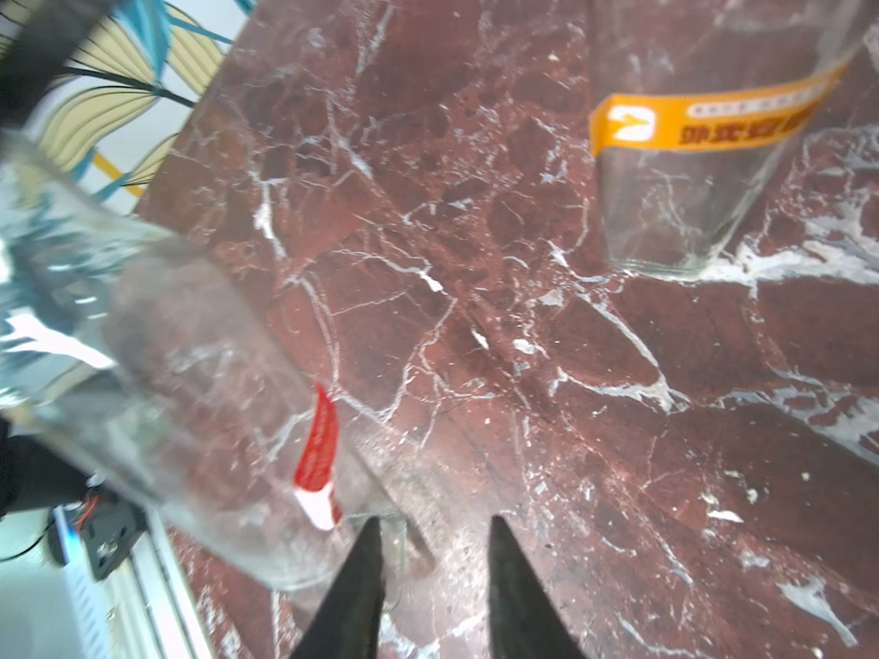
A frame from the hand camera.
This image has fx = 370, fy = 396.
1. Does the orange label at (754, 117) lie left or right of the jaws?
Right
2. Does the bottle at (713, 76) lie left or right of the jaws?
Right
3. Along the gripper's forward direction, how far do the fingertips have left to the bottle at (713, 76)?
Roughly 3.8 cm
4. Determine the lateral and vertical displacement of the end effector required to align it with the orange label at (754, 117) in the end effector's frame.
7.8 cm right, then 9.0 cm up
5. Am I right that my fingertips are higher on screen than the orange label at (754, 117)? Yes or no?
No
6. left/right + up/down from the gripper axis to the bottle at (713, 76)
6.4 cm right, then 9.7 cm up
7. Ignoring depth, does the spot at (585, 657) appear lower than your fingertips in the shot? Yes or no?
Yes
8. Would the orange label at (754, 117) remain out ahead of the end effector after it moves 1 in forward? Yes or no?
Yes
